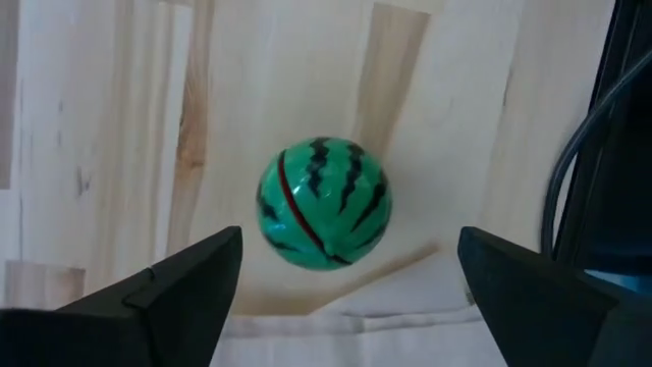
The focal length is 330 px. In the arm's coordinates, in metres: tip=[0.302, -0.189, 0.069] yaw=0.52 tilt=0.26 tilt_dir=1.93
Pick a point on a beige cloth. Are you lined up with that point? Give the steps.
Beige cloth: pixel (336, 325)
Spot straight below the gripper: (352, 230)
Gap right in the image ≈ -0.003 m
Gap up in the image ≈ -0.073 m
Image right, in the arm's axes = (cos(yaw), sin(yaw)) = (cos(0.52), sin(0.52)) = (0.868, 0.497)
Image up, in the arm's axes = (-sin(yaw), cos(yaw)) = (-0.497, 0.868)
Move = gap right * image right + gap up * image up = -0.003 * (0.868, 0.497) + (-0.073) * (-0.497, 0.868) = (0.034, -0.065) m
New position = tip + move = (0.302, -0.189) + (0.034, -0.065) = (0.336, -0.254) m
Length of the move = sqrt(0.034^2 + (-0.065)^2) = 0.073 m
Lined up (within 0.02 m)? 0.073 >= 0.02, so no
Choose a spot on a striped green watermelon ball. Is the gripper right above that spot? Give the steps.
Striped green watermelon ball: pixel (325, 204)
Spot straight below the gripper: (352, 230)
Gap right in the image ≈ -0.011 m
Gap up in the image ≈ 0.011 m
Image right, in the arm's axes = (cos(yaw), sin(yaw)) = (cos(0.52), sin(0.52)) = (0.868, 0.497)
Image up, in the arm's axes = (-sin(yaw), cos(yaw)) = (-0.497, 0.868)
Move = gap right * image right + gap up * image up = -0.011 * (0.868, 0.497) + 0.011 * (-0.497, 0.868) = (-0.015, 0.004) m
New position = tip + move = (0.302, -0.189) + (-0.015, 0.004) = (0.287, -0.185) m
Length of the move = sqrt((-0.015)^2 + 0.004^2) = 0.016 m
Lined up (within 0.02 m)? 0.016 < 0.02, so yes
